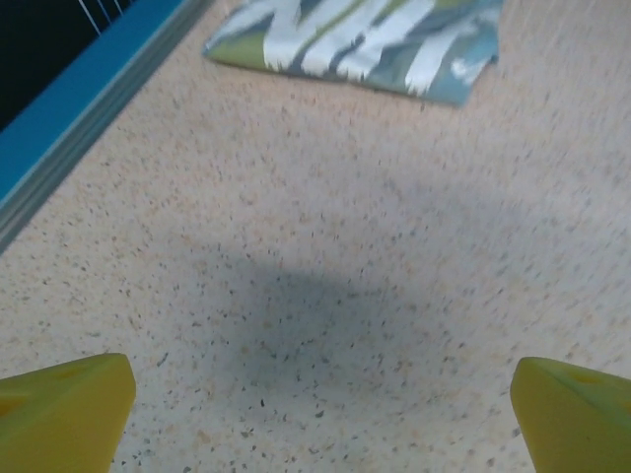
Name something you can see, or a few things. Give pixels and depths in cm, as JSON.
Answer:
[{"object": "t-shirt", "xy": [365, 44], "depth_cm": 28.2}]

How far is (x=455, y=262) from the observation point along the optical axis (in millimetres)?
221

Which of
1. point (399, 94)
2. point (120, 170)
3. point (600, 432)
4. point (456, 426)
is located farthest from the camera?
point (399, 94)

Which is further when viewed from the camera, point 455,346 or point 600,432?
point 455,346

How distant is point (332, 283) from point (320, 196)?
0.06m

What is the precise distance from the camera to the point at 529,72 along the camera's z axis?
0.30 metres

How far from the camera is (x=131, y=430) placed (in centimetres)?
18.3

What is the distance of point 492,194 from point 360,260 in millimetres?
97

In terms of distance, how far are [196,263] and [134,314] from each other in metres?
0.04

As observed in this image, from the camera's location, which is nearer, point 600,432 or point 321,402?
point 600,432

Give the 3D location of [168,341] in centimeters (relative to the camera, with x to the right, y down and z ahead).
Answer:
(-7.9, 5.7, 20.5)

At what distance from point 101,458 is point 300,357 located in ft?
0.40

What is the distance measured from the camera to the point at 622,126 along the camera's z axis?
267 mm

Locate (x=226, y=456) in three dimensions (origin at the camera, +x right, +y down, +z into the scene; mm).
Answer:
(-41, 103, 177)

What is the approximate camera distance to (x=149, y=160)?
272mm

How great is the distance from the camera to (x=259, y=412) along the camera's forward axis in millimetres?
186

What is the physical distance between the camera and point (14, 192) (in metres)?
0.27

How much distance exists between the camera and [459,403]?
0.601 ft
